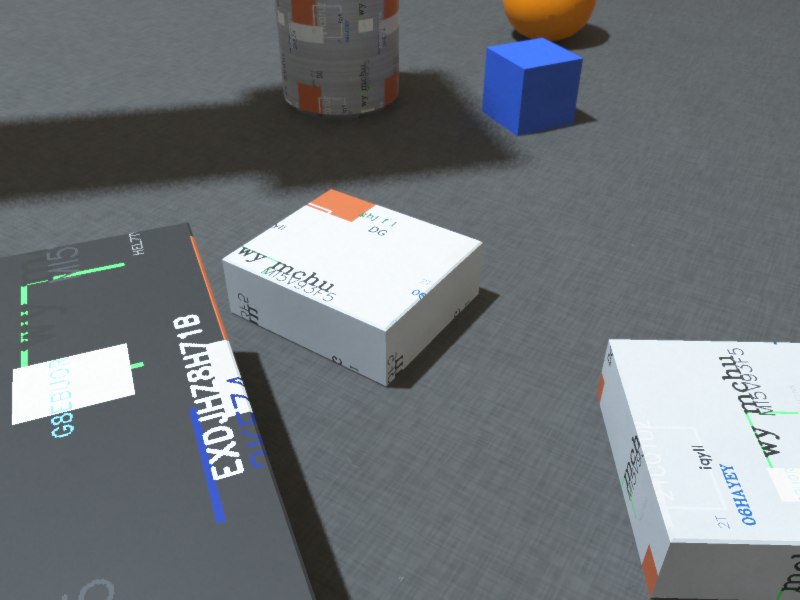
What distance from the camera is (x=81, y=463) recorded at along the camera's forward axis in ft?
0.598

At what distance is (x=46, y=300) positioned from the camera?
0.234m

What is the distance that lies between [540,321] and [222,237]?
165 millimetres

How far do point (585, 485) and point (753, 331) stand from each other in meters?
0.121

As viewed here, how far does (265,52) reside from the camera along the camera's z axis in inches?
23.59

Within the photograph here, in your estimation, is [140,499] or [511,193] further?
[511,193]

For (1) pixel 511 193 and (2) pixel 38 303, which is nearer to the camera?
(2) pixel 38 303

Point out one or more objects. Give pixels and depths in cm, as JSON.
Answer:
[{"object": "box", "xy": [355, 282], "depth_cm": 29.9}]

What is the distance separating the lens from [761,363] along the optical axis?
262 mm

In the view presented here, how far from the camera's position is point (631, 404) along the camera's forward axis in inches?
9.70

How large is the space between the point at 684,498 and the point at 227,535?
13.0 cm

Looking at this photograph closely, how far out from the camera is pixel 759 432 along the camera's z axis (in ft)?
0.776

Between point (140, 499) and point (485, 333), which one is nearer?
point (140, 499)

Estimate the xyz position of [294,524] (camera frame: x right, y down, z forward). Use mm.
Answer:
(-34, 73, 243)

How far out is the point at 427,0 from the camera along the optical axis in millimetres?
717

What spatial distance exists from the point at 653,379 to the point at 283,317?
0.479 ft

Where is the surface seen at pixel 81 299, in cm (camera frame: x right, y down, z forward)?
(-10.0, 0.0, 23.5)

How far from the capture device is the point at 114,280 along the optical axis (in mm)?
243
